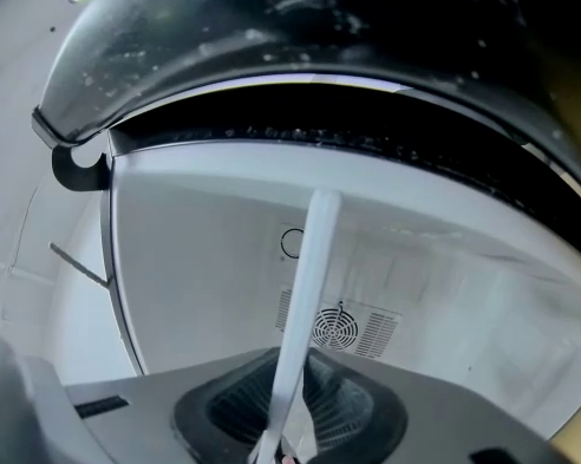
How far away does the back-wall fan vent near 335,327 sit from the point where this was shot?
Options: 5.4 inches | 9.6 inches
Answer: 9.6 inches
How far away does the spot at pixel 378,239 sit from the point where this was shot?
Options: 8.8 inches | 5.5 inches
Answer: 8.8 inches
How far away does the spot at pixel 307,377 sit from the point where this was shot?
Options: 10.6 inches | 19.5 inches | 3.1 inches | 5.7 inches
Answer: 3.1 inches
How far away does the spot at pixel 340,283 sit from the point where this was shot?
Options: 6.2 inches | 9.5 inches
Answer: 9.5 inches
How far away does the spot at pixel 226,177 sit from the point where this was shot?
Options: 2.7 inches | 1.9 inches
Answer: 2.7 inches
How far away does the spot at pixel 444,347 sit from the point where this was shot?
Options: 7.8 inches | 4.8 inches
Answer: 7.8 inches
